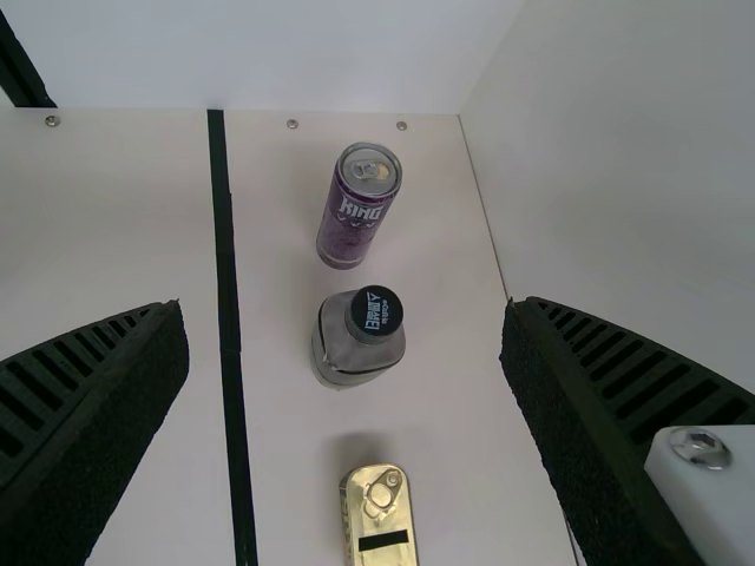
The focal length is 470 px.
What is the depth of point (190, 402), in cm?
42.7
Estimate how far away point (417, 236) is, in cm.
54.7
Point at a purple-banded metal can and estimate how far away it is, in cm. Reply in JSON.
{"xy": [366, 185], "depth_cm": 37.7}
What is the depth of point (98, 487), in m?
0.076
